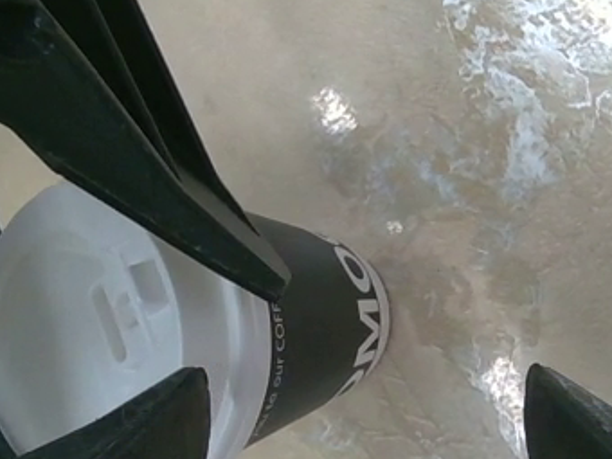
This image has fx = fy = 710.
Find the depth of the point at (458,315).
around 258 millimeters
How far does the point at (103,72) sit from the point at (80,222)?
around 47 millimeters
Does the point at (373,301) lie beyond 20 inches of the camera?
no
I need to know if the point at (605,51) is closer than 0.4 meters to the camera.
yes
